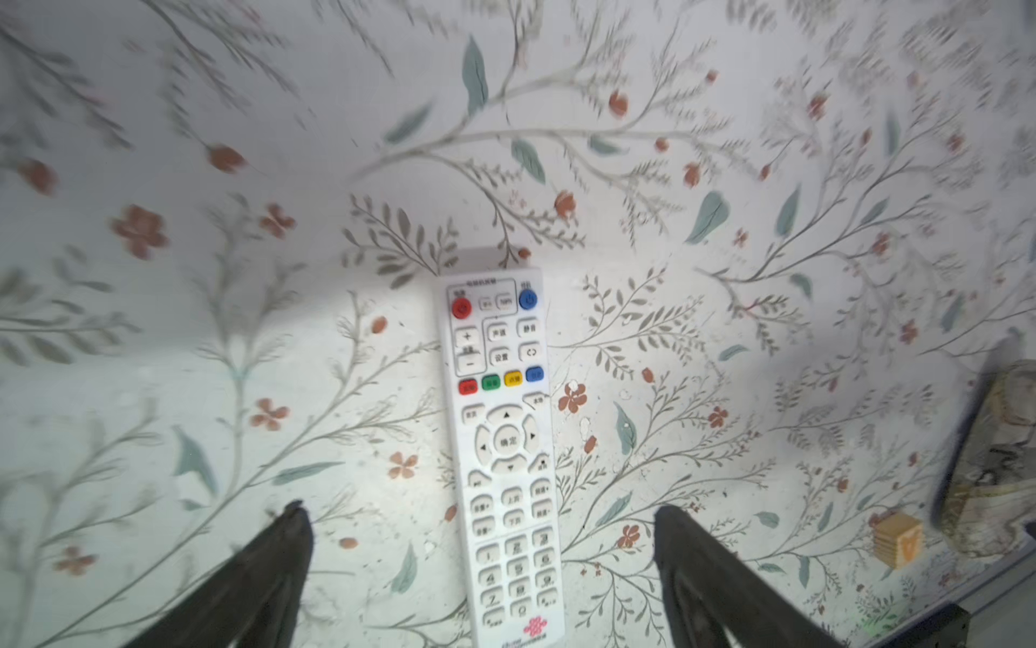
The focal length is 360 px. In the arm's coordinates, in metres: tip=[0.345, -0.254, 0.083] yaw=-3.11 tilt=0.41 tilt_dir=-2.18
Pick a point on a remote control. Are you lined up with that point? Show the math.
Remote control: at (491, 304)
Where the gripper would land: (439, 406)
Gap right in the picture ≈ 0.022 m
Gap up in the picture ≈ 0.047 m
Picture right, in the arm's axes = (cos(yaw), sin(yaw)) = (cos(-3.11), sin(-3.11)) = (-1.000, -0.032)
Picture up, in the arm's axes = (-sin(yaw), cos(yaw)) = (0.032, -1.000)
Move = gap right * picture right + gap up * picture up = 0.022 * (-1.000, -0.032) + 0.047 * (0.032, -1.000) = (-0.020, -0.048) m
Target = tip + move = (0.345, -0.254) + (-0.020, -0.048) = (0.325, -0.302) m
Length of the move = sqrt((-0.020)^2 + (-0.048)^2) = 0.052 m
Lined up (within 0.02 m)? 0.052 >= 0.02, so no
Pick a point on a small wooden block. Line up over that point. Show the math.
Small wooden block: at (897, 532)
Where the gripper would land: (439, 406)
Gap right in the picture ≈ 0.355 m
Gap up in the picture ≈ -0.130 m
Picture right, in the arm's axes = (cos(yaw), sin(yaw)) = (cos(-3.11), sin(-3.11)) = (-1.000, -0.032)
Picture up, in the arm's axes = (-sin(yaw), cos(yaw)) = (0.032, -1.000)
Move = gap right * picture right + gap up * picture up = 0.355 * (-1.000, -0.032) + (-0.130) * (0.032, -1.000) = (-0.359, 0.119) m
Target = tip + move = (0.345, -0.254) + (-0.359, 0.119) = (-0.014, -0.135) m
Length of the move = sqrt((-0.359)^2 + 0.119^2) = 0.378 m
Lined up before the move (within 0.02 m)? 0.378 >= 0.02, so no
